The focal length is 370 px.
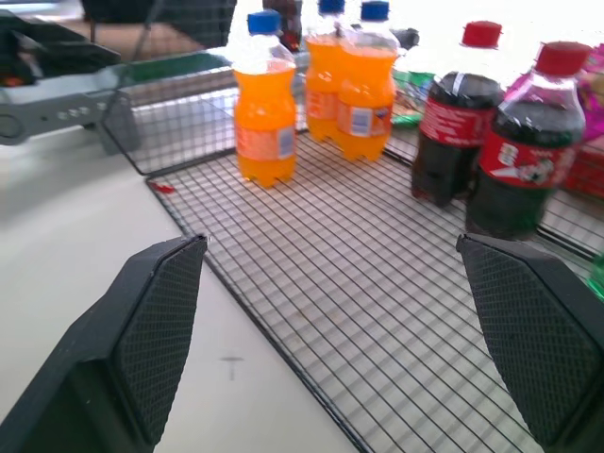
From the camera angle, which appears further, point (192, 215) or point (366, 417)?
point (192, 215)

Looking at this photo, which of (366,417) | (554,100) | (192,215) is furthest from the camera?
(192,215)

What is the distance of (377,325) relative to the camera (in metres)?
0.26

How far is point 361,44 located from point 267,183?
0.557 ft

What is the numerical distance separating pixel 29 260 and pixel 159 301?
300 millimetres

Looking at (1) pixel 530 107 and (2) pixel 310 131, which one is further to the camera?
(2) pixel 310 131

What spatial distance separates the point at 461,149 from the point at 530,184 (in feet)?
0.21

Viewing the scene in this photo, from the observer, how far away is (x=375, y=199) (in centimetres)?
38.5

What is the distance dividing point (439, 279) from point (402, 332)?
65 millimetres

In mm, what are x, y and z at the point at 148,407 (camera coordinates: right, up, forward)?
(-27, -33, 66)

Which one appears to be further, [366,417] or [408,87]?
[408,87]

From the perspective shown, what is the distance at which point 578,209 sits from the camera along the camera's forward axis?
36.4 centimetres

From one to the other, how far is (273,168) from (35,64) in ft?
0.85

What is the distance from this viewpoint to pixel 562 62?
0.24 m

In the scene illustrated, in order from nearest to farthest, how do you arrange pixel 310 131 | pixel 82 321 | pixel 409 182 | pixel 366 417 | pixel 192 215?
pixel 82 321 → pixel 366 417 → pixel 192 215 → pixel 409 182 → pixel 310 131

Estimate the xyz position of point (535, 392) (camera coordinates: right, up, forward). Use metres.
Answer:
(0.046, -0.033, 0.072)

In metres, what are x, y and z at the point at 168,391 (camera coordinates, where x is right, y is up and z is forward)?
(-0.026, -0.033, 0.074)

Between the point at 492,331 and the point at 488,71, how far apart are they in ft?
0.92

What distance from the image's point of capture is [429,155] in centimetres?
33.6

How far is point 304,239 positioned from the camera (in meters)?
0.33

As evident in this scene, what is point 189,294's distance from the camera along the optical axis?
0.290 ft

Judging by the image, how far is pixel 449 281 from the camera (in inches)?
11.72

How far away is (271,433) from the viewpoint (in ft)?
0.67
